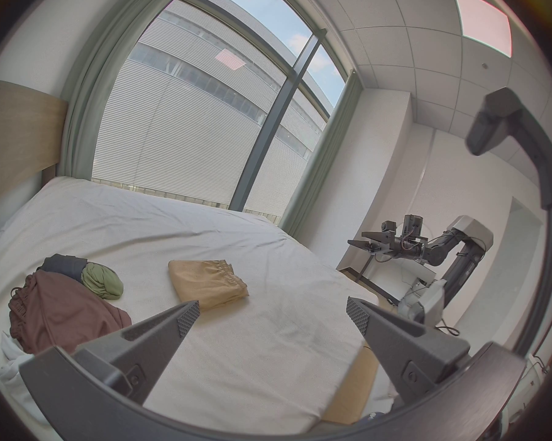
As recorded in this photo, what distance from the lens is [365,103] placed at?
75.84 inches

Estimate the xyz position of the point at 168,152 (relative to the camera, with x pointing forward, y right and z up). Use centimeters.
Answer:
(104.8, -85.5, 55.1)

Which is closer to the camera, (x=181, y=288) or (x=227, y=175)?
(x=181, y=288)

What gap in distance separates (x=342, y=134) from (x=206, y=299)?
8.283ft

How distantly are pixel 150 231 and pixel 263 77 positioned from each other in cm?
169.4

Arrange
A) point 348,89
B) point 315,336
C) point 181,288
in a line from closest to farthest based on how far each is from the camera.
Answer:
point 181,288, point 315,336, point 348,89

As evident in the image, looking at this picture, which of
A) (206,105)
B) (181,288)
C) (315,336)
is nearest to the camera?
(181,288)

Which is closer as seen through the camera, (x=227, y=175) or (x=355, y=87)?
(x=227, y=175)

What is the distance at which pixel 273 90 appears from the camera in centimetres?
139.4

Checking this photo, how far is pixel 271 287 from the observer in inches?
26.09

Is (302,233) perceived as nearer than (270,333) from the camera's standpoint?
No

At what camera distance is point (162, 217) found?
769 millimetres

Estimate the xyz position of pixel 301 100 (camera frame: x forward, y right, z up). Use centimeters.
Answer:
(161.8, 31.7, 143.9)

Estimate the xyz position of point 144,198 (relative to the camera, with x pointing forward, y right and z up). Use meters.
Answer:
(0.852, -0.878, 0.149)

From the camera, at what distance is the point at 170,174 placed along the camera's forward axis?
1130 mm

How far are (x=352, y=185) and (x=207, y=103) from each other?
1.928m

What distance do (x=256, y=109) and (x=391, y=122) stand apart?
1.862m

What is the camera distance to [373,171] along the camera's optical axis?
1.853 m

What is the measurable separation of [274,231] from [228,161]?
0.820 m

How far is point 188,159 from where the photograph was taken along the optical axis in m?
1.184

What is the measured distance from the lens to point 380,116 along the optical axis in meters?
1.793

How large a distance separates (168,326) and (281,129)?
1882 mm

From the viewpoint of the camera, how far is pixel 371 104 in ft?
6.135
